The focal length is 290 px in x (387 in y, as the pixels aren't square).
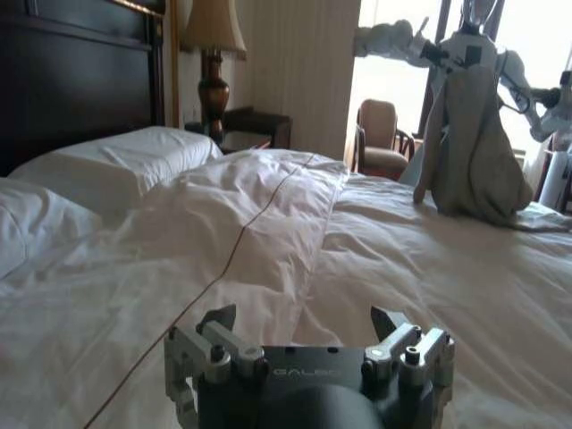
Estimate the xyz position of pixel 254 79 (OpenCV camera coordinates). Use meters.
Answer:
(-0.415, -1.167, 3.276)

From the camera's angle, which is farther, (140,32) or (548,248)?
(140,32)

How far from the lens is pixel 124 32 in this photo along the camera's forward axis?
1.395 m

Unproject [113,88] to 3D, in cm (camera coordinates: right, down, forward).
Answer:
(-84.3, -46.1, 137.4)

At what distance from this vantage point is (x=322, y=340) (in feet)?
1.739

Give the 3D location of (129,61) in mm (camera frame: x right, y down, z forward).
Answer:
(-813, -586, 1449)

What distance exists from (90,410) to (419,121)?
4.538 metres

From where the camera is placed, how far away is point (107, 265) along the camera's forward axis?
0.550 meters

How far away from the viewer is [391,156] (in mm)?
3249

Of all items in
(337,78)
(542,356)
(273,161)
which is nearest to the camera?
(542,356)

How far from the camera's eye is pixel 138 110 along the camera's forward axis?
5.110 ft

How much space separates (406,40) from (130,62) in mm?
1341

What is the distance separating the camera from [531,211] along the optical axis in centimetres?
126.2

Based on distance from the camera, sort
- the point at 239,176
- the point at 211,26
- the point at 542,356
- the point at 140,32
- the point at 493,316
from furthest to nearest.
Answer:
the point at 211,26
the point at 140,32
the point at 239,176
the point at 493,316
the point at 542,356

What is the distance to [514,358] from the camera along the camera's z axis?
0.536 metres

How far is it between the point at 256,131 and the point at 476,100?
1.745 m

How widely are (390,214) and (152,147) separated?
37.90 inches

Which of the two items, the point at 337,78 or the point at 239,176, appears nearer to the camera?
the point at 239,176

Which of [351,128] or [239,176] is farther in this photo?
[351,128]

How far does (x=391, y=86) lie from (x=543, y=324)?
3.956m

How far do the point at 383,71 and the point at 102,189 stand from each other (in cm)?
398.7

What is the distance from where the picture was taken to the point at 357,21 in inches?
120.63

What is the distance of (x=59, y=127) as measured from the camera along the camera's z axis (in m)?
1.132
